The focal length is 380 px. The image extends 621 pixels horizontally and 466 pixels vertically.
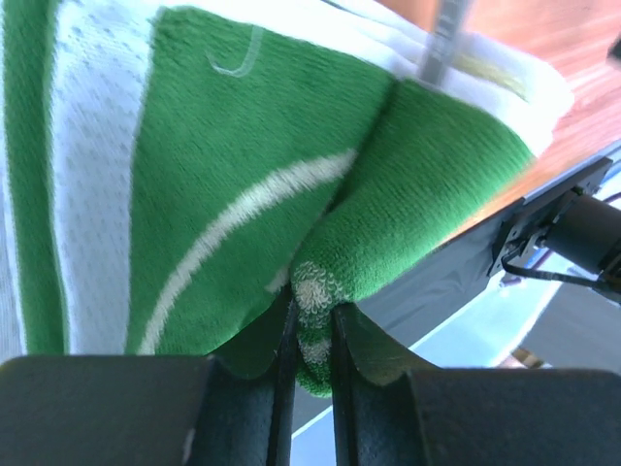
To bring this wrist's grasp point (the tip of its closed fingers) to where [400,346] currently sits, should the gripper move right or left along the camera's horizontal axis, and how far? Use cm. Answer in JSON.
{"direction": "right", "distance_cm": 1.9}

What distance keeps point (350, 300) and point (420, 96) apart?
7.4 centimetres

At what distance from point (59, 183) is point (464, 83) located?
12.2cm

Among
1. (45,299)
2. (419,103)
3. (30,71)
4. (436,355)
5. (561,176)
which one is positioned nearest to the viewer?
(30,71)

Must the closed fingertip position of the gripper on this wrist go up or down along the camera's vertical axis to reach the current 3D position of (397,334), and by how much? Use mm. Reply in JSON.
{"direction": "down", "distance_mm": 61}

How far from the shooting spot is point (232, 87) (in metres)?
0.100

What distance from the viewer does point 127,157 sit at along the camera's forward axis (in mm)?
93

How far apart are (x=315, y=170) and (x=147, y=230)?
59mm

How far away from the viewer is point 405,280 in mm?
260

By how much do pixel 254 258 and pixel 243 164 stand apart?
0.033 m

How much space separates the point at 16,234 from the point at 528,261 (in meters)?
0.427

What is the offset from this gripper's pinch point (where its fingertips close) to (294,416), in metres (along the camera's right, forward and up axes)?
(-0.015, 0.123, -0.110)

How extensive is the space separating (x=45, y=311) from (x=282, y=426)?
7.7 centimetres

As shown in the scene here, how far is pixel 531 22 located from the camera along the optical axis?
0.181 meters

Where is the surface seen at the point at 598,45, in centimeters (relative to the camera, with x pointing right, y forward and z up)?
(18.2, 24.3, 12.4)

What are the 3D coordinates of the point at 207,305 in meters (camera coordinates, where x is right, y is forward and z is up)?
(-0.037, 0.127, -0.023)

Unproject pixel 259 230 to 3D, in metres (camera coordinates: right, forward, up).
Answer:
(-0.019, 0.126, 0.002)

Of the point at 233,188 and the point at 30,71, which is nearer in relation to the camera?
the point at 30,71

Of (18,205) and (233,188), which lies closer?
(18,205)

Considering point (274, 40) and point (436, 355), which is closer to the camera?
point (274, 40)

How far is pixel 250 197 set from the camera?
120mm

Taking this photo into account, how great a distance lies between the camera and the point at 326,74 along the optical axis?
11.8cm

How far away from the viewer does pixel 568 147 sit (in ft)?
1.055

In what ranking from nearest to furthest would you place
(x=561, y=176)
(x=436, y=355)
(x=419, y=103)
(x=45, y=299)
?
(x=45, y=299) → (x=419, y=103) → (x=561, y=176) → (x=436, y=355)

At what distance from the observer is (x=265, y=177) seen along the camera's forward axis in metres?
0.121

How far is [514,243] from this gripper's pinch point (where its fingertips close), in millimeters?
272

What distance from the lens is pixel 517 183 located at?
0.969 feet
